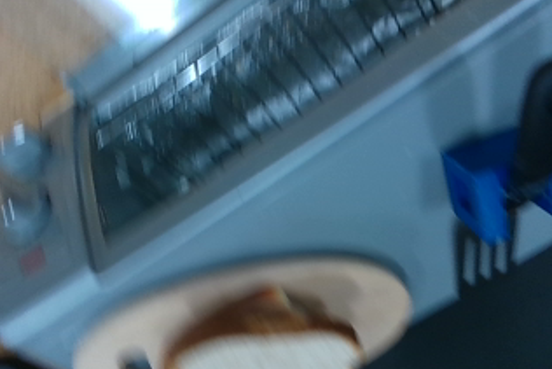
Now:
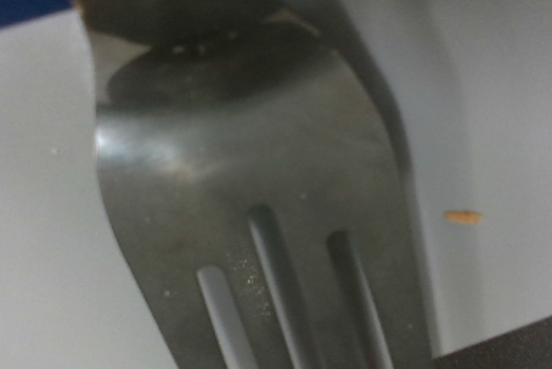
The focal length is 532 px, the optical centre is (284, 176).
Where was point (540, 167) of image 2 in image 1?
out of view
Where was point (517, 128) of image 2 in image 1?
out of view
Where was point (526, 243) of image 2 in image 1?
out of view
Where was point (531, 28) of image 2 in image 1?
out of view
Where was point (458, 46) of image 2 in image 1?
out of view
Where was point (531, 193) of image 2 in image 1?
out of view
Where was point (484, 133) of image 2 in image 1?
out of view
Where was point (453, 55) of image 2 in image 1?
out of view
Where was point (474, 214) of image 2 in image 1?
out of view
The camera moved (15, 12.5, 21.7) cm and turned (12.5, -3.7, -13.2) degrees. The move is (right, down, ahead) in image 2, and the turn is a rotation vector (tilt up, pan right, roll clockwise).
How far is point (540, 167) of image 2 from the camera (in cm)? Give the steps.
In image 1: out of view, so can't triangulate
Depth ≈ 9.6 cm
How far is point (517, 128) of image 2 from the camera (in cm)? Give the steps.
In image 1: out of view, so can't triangulate
Depth ≈ 9.2 cm
